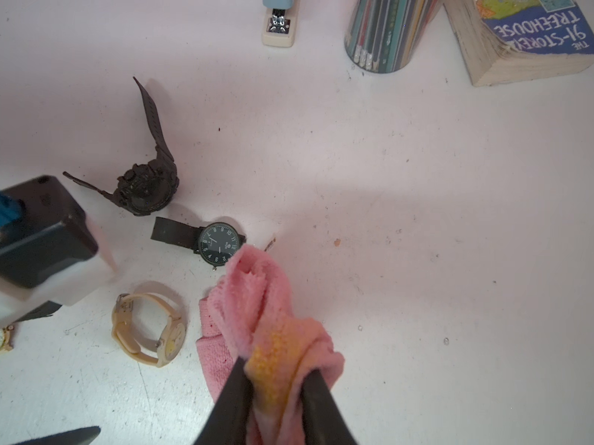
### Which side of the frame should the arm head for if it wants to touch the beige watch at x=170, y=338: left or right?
left

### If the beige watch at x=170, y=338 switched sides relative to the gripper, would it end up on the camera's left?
no

